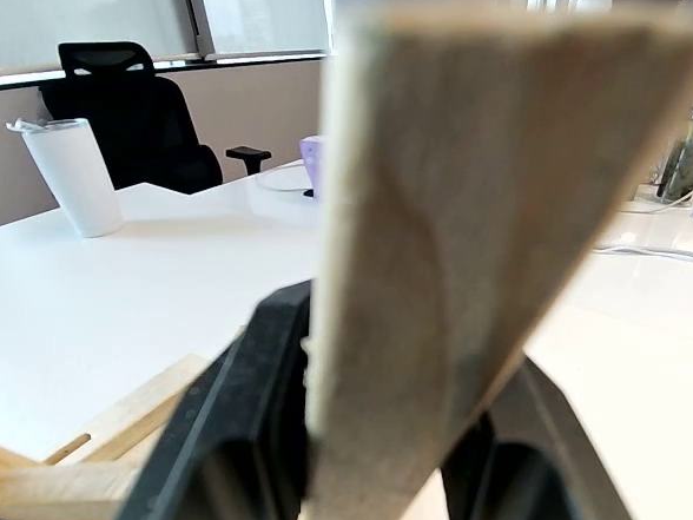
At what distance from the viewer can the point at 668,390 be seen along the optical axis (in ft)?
0.81

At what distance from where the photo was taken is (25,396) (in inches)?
12.03

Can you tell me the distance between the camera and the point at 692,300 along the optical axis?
0.33 meters

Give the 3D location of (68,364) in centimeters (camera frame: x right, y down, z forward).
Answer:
(-25.3, 9.6, 33.4)

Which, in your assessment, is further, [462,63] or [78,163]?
[78,163]

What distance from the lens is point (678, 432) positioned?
0.724ft

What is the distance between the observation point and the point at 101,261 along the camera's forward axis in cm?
50.1

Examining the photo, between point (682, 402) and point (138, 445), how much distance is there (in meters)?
0.38

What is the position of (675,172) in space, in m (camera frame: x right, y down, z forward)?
(0.518, -0.137, 0.545)

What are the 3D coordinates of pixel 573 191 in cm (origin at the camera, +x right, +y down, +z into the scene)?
(2.8, -0.9, 4.4)

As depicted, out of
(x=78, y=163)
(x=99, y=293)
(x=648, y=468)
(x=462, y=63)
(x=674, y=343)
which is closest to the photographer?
(x=462, y=63)

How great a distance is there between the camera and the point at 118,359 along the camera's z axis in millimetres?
334

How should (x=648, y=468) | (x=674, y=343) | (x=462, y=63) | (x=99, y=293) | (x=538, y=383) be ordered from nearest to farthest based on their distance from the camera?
(x=462, y=63) < (x=538, y=383) < (x=648, y=468) < (x=674, y=343) < (x=99, y=293)

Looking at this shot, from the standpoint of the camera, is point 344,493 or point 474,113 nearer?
point 474,113

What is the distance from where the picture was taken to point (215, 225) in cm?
56.9

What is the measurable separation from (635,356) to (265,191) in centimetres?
59.6

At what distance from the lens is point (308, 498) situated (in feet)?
0.22

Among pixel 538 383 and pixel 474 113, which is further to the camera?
pixel 538 383

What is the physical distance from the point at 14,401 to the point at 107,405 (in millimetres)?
86

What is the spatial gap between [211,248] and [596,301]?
464 mm

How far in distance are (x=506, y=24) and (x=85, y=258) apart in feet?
1.98

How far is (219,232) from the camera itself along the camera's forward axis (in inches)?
21.37

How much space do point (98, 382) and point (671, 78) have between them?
390 millimetres
